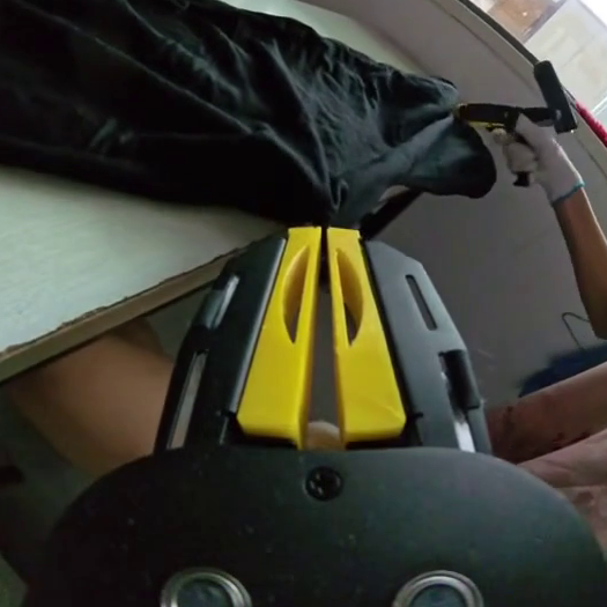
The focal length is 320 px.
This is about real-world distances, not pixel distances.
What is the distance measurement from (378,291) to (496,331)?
3.564 feet

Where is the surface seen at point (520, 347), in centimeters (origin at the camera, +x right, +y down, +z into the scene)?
(71.7, 18.1, 94.2)

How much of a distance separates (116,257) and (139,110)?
0.364ft

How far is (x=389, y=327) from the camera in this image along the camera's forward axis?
0.083 metres

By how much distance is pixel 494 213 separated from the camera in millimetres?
796

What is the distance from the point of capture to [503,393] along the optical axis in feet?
3.545

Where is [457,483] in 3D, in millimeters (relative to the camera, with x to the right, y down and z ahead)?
(26, 33, 50)

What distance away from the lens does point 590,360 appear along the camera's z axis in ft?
2.495

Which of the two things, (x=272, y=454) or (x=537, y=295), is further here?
(x=537, y=295)

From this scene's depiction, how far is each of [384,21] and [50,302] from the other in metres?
1.003

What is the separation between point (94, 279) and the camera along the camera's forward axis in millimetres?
162

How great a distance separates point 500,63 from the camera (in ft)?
1.764

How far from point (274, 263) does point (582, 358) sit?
1125mm

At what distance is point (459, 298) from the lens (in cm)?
101.4

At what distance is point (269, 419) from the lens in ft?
0.227

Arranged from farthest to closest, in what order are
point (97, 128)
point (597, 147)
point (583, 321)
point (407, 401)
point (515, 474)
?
point (583, 321) → point (597, 147) → point (97, 128) → point (407, 401) → point (515, 474)

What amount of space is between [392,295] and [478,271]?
3.228 ft

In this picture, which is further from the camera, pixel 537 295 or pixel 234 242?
pixel 537 295

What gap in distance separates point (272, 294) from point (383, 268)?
3.5 cm

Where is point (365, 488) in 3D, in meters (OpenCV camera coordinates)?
(0.010, 0.032, 0.052)

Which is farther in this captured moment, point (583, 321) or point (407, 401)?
point (583, 321)

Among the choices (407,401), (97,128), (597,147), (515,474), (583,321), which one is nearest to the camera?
(515,474)

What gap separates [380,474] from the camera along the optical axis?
53 millimetres
